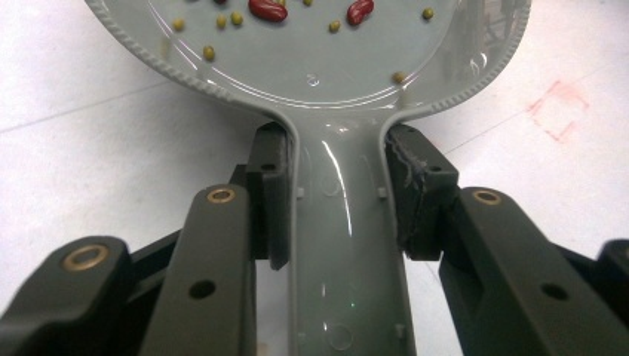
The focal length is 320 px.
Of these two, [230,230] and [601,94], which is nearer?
[230,230]

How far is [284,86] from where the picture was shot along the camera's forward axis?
0.380 ft

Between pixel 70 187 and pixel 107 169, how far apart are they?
0.014 m

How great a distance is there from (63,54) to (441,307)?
0.200m

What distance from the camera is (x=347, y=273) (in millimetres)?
81

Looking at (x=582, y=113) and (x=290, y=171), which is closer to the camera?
(x=290, y=171)

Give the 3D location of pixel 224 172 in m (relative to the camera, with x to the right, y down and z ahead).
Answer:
(-0.038, -0.002, 0.138)

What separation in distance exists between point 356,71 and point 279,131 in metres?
0.045

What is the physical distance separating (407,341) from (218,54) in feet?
0.348

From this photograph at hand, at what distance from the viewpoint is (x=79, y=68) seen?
14.3cm

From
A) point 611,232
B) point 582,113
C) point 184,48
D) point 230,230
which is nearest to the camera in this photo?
point 230,230

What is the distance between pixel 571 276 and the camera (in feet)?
0.173

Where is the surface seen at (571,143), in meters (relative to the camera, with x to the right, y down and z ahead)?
(0.148, -0.020, 0.181)

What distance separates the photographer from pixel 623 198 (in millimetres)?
173

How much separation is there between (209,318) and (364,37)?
0.116m

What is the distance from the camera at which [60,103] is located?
0.445 feet

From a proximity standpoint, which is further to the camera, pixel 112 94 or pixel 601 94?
pixel 601 94

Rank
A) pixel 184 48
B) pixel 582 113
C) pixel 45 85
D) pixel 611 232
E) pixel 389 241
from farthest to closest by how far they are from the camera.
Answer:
pixel 582 113 → pixel 611 232 → pixel 45 85 → pixel 184 48 → pixel 389 241

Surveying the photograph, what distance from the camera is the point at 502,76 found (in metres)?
0.192

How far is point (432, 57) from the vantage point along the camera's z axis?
0.415ft

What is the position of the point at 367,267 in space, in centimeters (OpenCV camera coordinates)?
(1.4, 2.3, 8.2)

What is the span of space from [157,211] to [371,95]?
0.095 meters

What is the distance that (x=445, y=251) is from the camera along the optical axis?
0.078 metres
